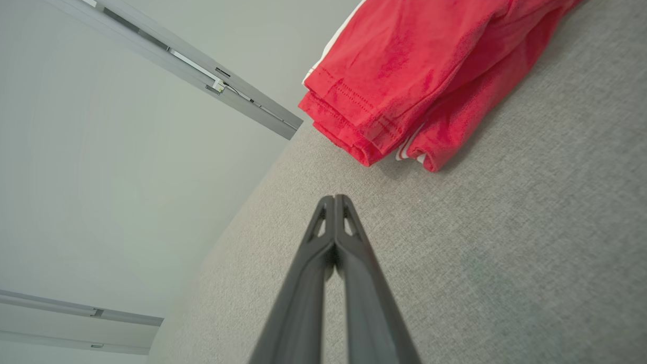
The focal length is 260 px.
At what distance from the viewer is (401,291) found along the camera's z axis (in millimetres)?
146

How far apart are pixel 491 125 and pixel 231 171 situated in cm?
70.8

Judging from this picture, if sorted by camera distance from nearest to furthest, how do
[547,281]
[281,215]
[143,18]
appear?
[547,281]
[281,215]
[143,18]

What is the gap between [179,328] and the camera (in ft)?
1.320

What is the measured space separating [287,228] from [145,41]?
0.564 m

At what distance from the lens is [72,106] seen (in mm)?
556

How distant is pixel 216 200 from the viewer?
791mm

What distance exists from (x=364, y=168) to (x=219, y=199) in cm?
68.5

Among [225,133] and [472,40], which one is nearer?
[472,40]

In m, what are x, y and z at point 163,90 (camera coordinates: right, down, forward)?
(-0.374, -0.213, 0.600)

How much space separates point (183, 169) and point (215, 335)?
54.0 cm

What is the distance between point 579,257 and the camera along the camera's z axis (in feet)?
0.314

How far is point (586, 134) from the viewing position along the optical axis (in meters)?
0.108

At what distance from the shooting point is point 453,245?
134mm

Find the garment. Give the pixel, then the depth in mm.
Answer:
[426, 72], 131 mm

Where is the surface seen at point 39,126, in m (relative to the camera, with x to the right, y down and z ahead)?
(-0.632, -0.124, 0.549)

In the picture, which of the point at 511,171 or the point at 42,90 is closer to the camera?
the point at 511,171

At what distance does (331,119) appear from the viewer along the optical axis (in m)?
0.178
